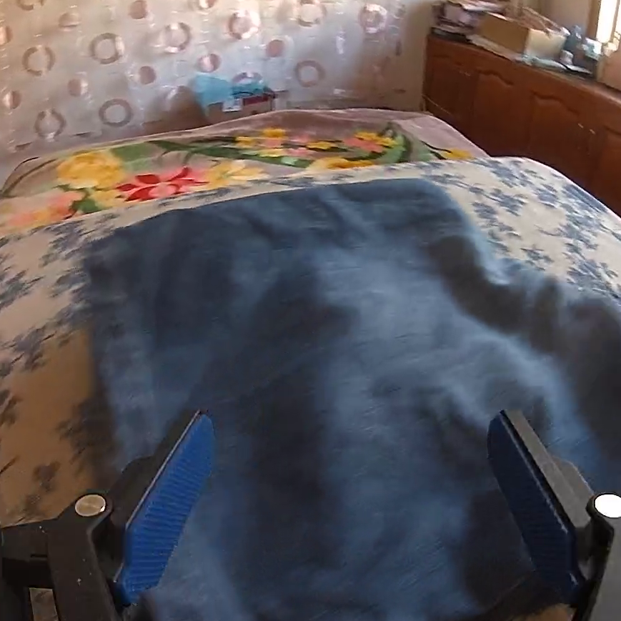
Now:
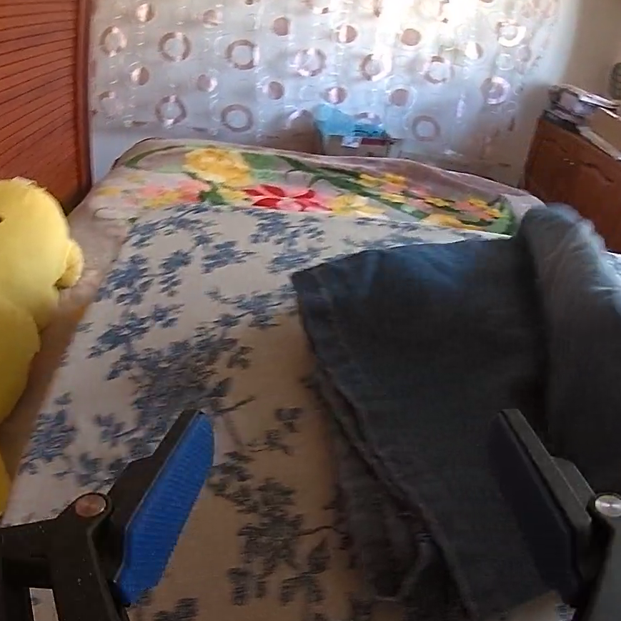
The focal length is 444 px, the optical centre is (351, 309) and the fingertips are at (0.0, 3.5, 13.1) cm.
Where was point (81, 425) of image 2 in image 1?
out of view
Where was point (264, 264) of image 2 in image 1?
[47, 289]
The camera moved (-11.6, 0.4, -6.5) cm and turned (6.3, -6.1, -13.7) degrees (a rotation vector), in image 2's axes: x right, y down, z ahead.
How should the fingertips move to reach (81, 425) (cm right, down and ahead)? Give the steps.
Same point in image 1: out of view, so can't triangulate
Estimated depth ~ 20.6 cm
Right of the camera ~ -14.9 cm
Down from the camera ~ 6.4 cm
Offset = (right, down, depth) - fingertips = (-14.9, 6.4, 20.6) - (0.0, 3.5, 13.1) = (-14.9, 2.9, 7.5) cm
Is that point where the fingertips would close? no
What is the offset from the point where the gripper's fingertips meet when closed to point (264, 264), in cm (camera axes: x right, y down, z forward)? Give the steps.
Same point in image 1: (47, 289)
Lens distortion: too large to triangulate
Estimated depth ~ 36.1 cm
Right of the camera = (x - centre x) * depth / focal length = (264 - 351) * 36.1 / 444 = -7.1 cm
Down from the camera = (y - centre y) * depth / focal length = (264 - 309) * 36.1 / 444 = -3.7 cm
Offset = (right, down, depth) - fingertips = (-7.1, -3.7, 36.1) - (0.0, 3.5, 13.1) = (-7.1, -7.2, 23.0) cm
Is that point where the fingertips would close? no
